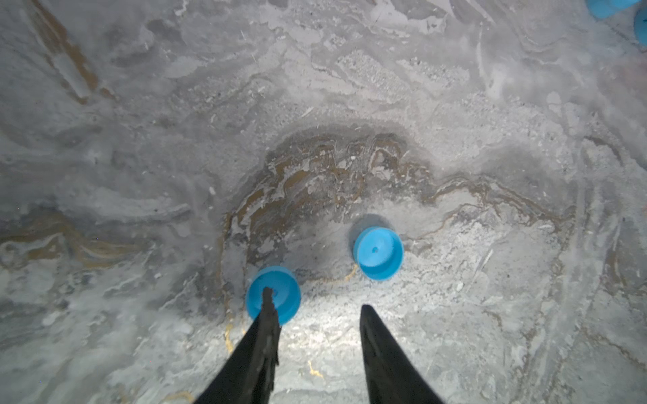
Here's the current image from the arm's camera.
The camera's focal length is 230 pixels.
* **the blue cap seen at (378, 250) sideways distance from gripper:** Right 3.2 cm.
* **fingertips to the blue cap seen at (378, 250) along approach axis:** 3.4 cm.
